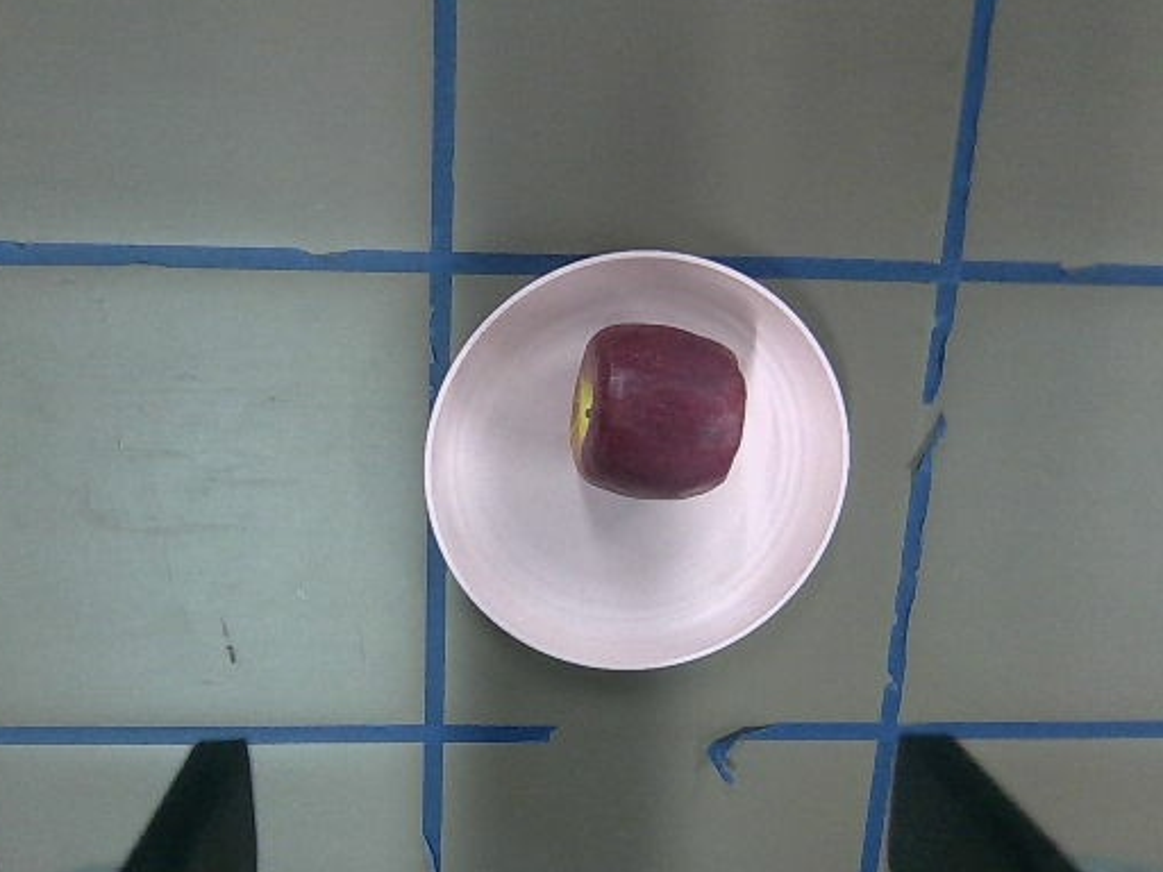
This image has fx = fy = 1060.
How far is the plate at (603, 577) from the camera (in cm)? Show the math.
True size: about 19.7 cm
Edge pixels: (425, 460), (848, 460)
Size in pixels = 848 - 425 = 423 px
Distance = focal length * true size / size in pixels = 1060 * 19.7 / 423 = 49.4 cm
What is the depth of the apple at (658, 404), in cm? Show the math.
True size: about 7.4 cm
Edge pixels: (647, 498), (669, 325)
Size in pixels = sqrt((669 - 647)^2 + (498 - 325)^2) = 174 px
Distance = focal length * true size / size in pixels = 1060 * 7.4 / 174 = 45.1 cm
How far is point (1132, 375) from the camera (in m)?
0.521
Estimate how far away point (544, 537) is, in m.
0.521
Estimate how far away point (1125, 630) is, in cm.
55.6
